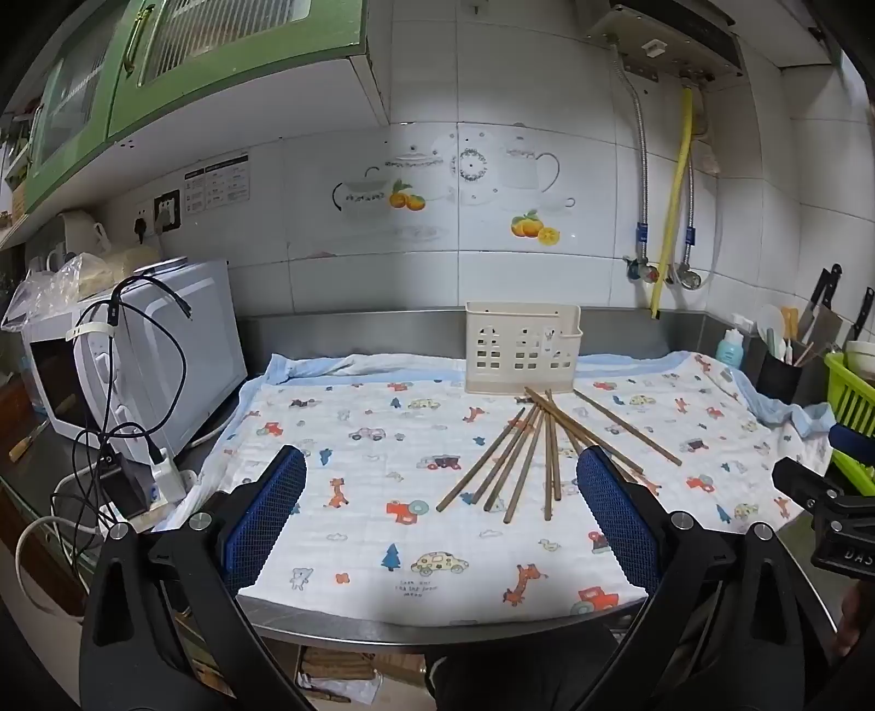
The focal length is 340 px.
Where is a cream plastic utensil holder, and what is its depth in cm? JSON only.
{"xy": [518, 347], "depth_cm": 52.7}
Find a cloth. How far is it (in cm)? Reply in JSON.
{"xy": [387, 435], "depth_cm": 45.9}
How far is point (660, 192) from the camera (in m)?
0.565
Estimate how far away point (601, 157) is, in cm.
54.3
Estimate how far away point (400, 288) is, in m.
0.634
